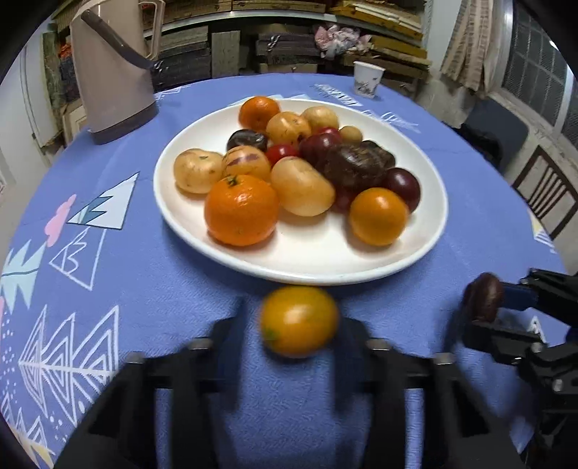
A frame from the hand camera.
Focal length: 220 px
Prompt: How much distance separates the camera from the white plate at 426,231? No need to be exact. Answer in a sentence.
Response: The camera sees the white plate at 426,231 at a depth of 0.14 metres.

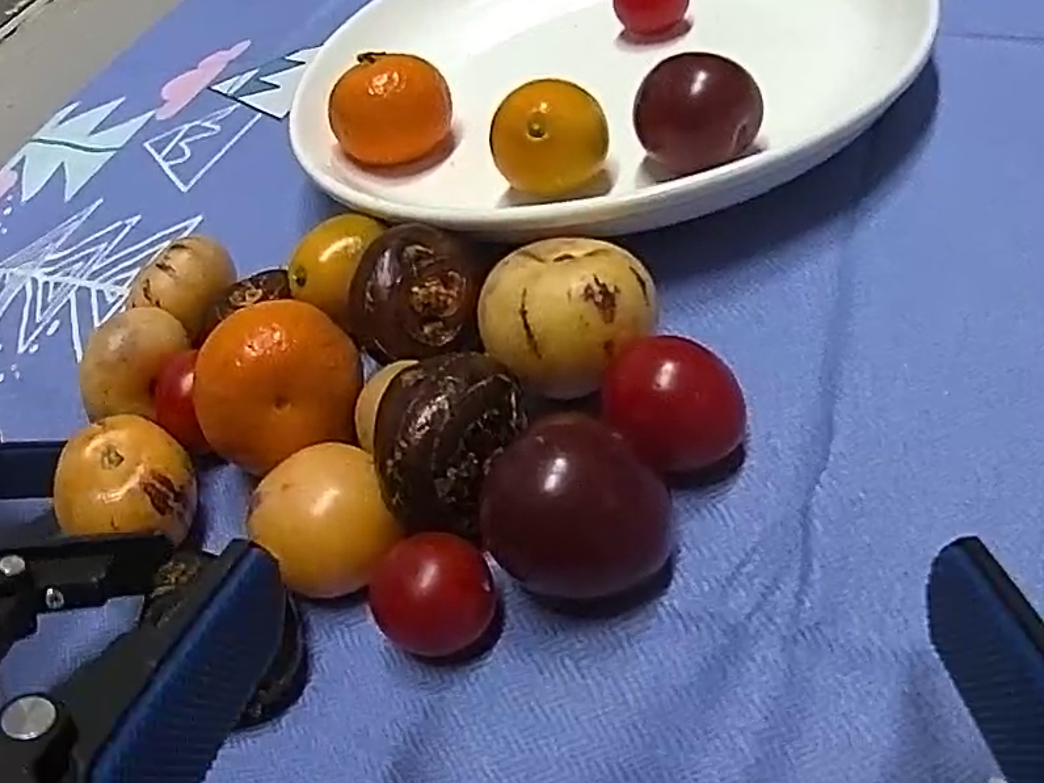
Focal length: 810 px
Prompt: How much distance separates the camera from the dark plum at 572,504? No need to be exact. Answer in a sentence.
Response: The camera sees the dark plum at 572,504 at a depth of 0.15 metres.

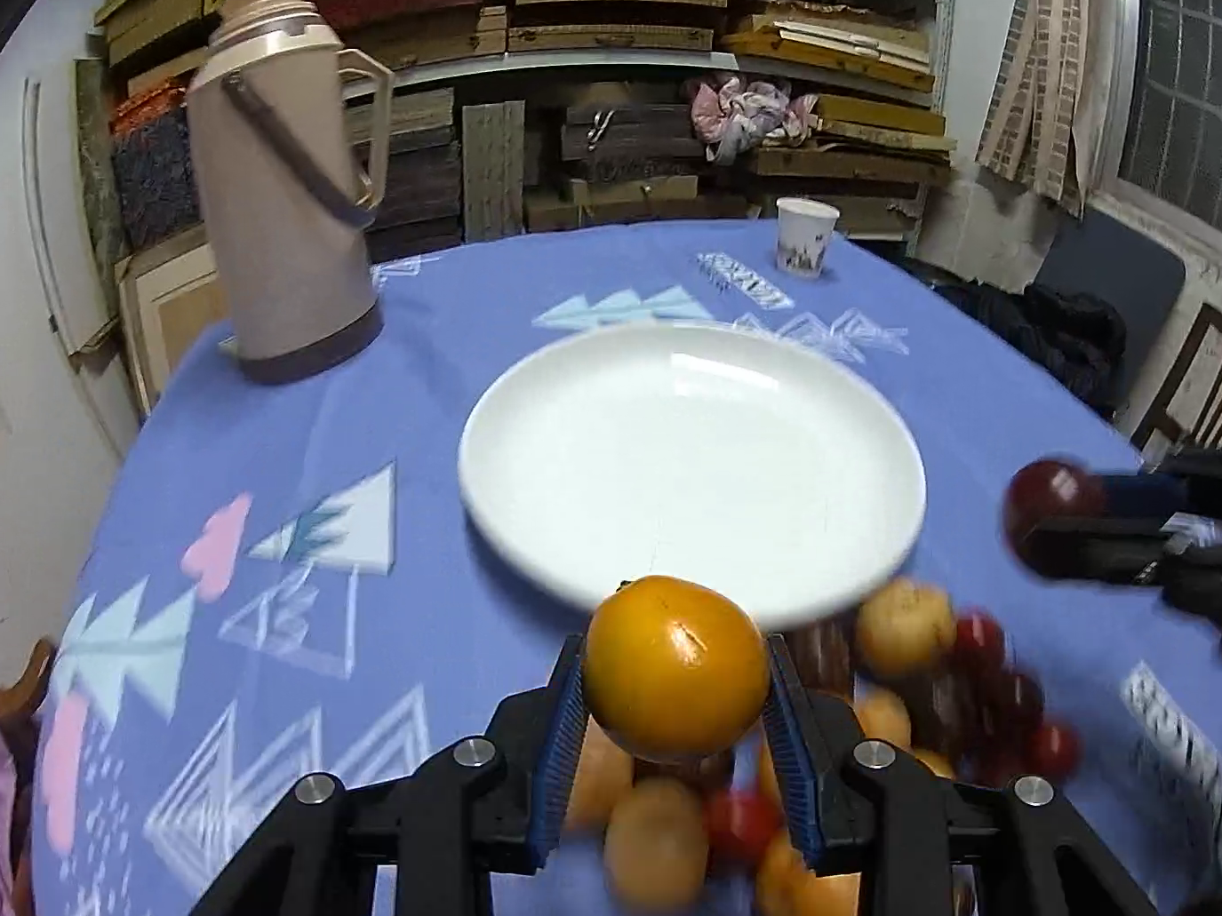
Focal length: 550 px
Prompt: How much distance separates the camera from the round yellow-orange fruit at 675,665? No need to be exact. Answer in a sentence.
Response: The camera sees the round yellow-orange fruit at 675,665 at a depth of 0.09 metres.

